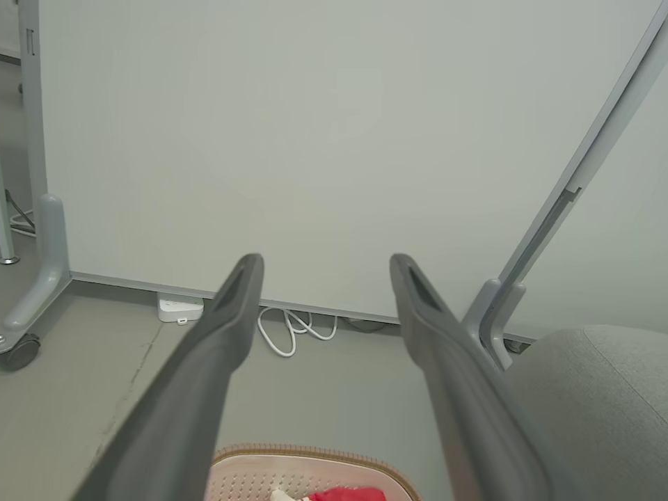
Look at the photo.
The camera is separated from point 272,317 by 84.6 centimeters.
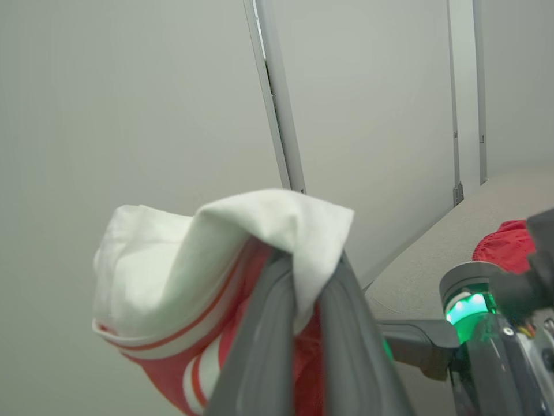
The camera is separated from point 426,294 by 47.4 centimeters.
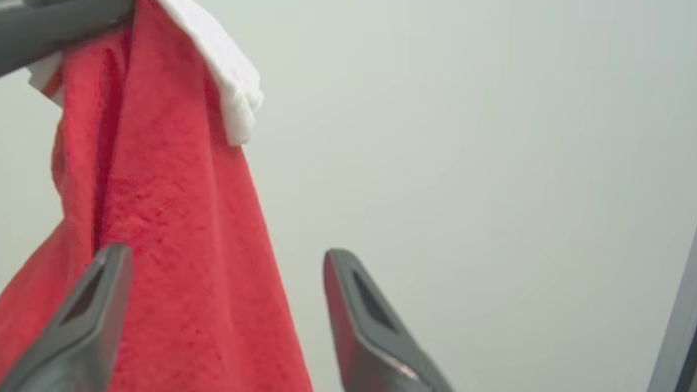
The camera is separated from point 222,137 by 14.0 centimeters.
